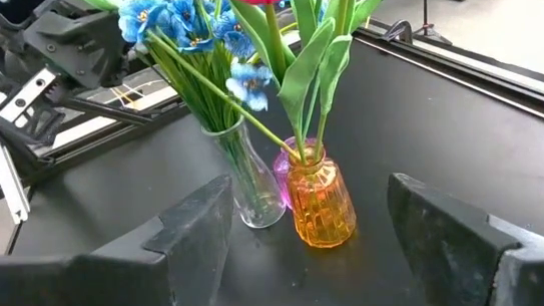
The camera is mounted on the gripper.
If two balls were rolled at equal speed straight from the camera, one to the green leaf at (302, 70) and one to the purple vase at (279, 170), which object would be hit later, the green leaf or the purple vase at (279, 170)? Answer: The purple vase
Is `depth(the green leaf) - depth(the purple vase at (279, 170))` negative or positive? Answer: Negative
After turning the picture upside down, would the green leaf end up nearer the bottom edge than the purple vase at (279, 170)? Answer: Yes
